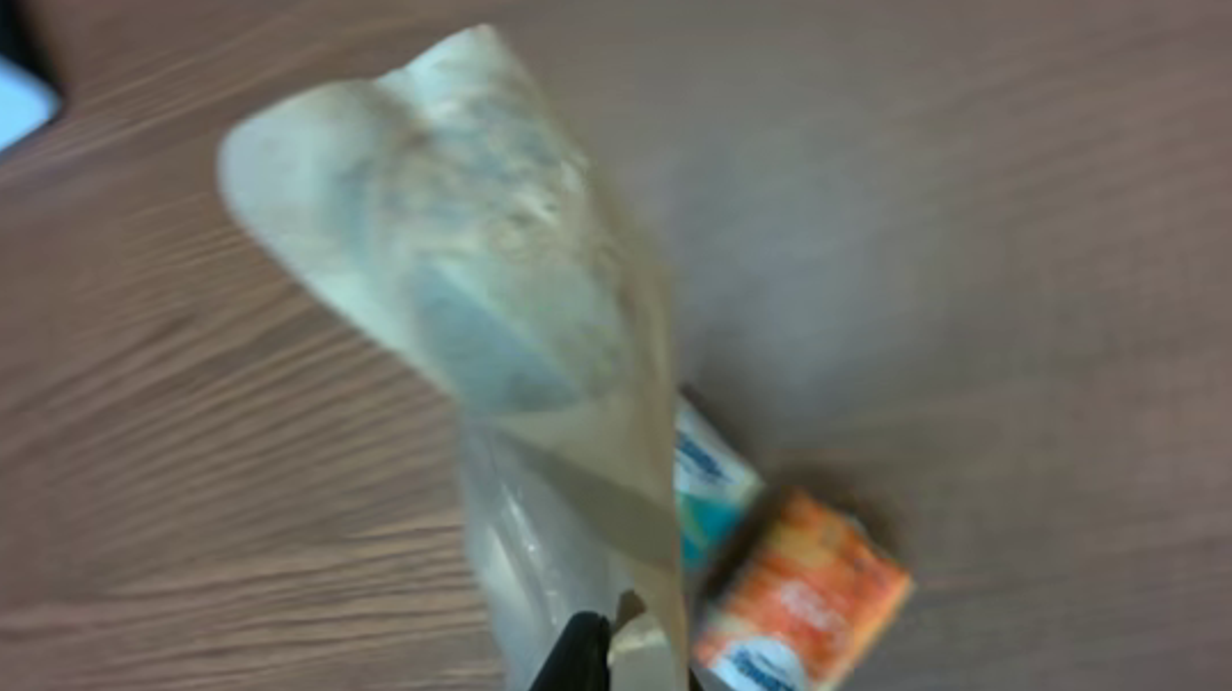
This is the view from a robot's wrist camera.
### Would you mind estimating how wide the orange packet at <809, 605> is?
4.9 centimeters

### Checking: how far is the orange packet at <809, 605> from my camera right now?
25.9 centimeters

